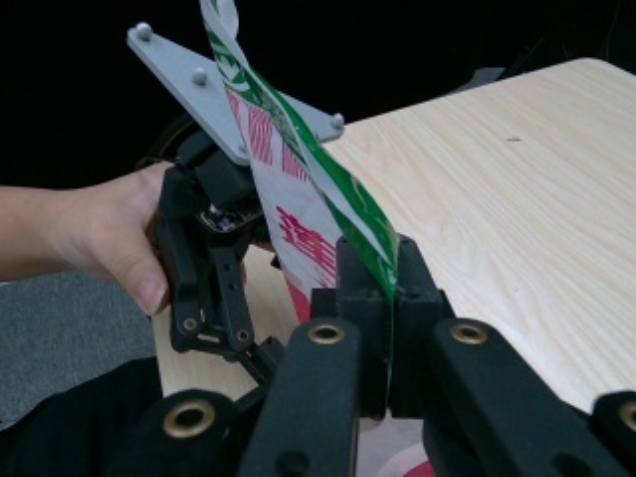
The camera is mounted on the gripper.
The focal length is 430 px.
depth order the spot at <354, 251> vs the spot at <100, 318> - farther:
the spot at <100, 318>
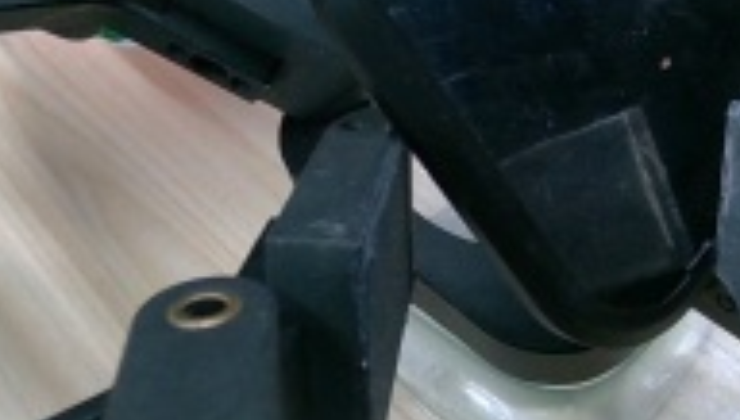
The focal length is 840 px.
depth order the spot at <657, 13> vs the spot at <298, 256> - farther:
the spot at <657, 13>
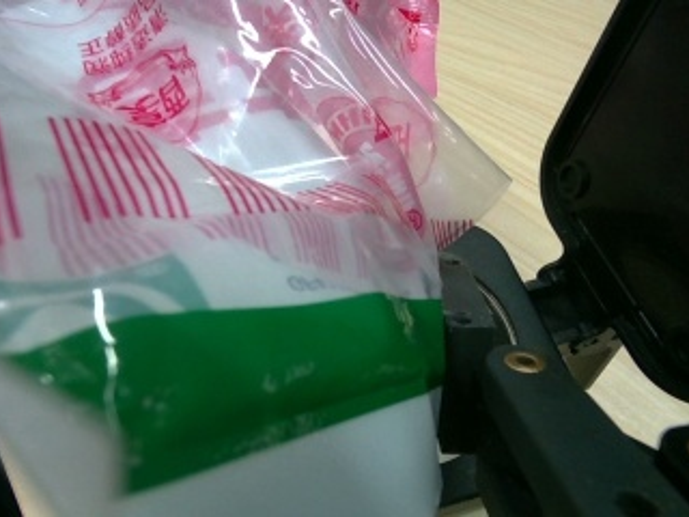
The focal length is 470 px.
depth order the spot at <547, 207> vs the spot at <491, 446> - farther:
the spot at <547, 207>
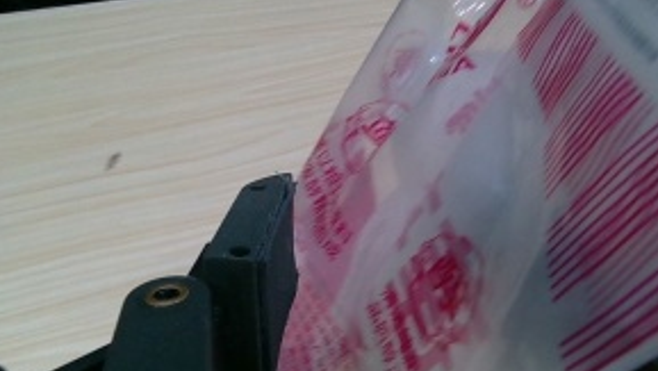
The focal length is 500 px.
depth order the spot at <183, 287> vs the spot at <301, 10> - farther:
the spot at <301, 10>
